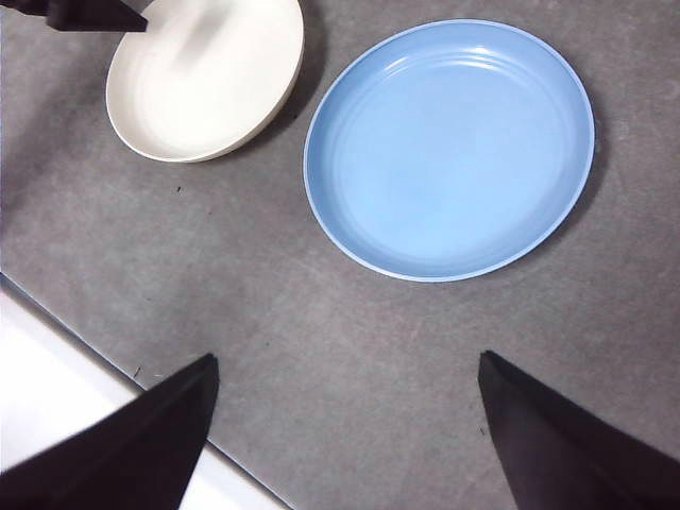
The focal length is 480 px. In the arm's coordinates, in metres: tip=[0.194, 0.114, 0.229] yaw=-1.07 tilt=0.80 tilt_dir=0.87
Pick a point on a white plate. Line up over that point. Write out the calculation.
White plate: at (207, 80)
Spot straight below the gripper: (458, 410)
Error right in the image ≈ -0.202 m
Error up in the image ≈ 0.285 m
Image right, in the arm's axes = (cos(yaw), sin(yaw)) = (cos(-1.07), sin(-1.07)) = (0.480, -0.877)
Image up, in the arm's axes = (-sin(yaw), cos(yaw)) = (0.877, 0.480)
Move = error right * image right + error up * image up = -0.202 * (0.480, -0.877) + 0.285 * (0.877, 0.480) = (0.153, 0.314) m
New position = tip + move = (0.194, 0.114) + (0.153, 0.314) = (0.347, 0.428) m
Length of the move = sqrt(0.153^2 + 0.314^2) = 0.349 m
Already lined up (within 0.02 m)? 0.349 >= 0.02, so no
